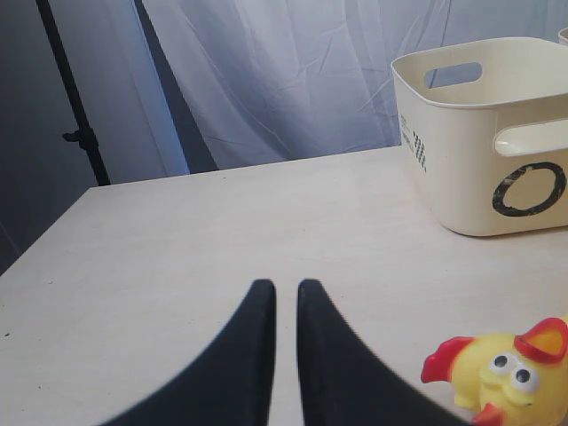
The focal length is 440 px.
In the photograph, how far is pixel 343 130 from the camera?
0.859 metres

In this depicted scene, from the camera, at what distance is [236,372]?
74mm

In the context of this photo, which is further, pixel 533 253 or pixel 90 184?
pixel 90 184

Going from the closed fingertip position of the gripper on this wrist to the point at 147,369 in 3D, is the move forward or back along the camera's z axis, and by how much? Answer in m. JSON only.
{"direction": "forward", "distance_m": 0.251}

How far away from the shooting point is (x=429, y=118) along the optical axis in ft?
1.352

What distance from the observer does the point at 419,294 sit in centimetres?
39.1

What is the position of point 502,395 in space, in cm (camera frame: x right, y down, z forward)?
(11.5, 10.6, 23.0)

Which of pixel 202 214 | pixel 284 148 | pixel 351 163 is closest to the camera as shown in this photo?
pixel 202 214

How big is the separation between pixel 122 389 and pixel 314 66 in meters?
0.624

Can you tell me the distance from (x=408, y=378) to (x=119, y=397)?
225 millimetres

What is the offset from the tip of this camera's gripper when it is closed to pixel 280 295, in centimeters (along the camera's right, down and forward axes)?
(-0.3, 6.7, 30.2)

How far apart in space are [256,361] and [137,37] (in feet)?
3.171

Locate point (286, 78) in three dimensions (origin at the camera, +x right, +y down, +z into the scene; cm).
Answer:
(0.7, -21.9, 83.5)

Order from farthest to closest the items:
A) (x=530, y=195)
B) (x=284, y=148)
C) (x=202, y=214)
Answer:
1. (x=284, y=148)
2. (x=202, y=214)
3. (x=530, y=195)

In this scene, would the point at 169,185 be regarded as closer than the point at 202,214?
No

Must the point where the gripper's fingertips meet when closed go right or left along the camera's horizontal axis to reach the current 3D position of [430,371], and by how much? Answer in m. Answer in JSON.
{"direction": "right", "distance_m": 0.092}

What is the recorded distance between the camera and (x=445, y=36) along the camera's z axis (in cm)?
73.9

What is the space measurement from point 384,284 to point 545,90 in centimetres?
31.7

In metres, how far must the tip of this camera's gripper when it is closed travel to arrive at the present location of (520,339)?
0.178

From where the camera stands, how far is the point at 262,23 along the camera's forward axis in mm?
789

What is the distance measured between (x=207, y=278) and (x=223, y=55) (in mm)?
527

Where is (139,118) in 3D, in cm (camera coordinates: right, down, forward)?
(-33.5, -17.5, 102.9)

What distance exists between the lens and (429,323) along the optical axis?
0.359m

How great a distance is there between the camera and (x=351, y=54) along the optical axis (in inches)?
30.57

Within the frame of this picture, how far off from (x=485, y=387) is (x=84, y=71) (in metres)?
0.992

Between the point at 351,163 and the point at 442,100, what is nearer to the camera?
the point at 442,100

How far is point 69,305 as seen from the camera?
470mm
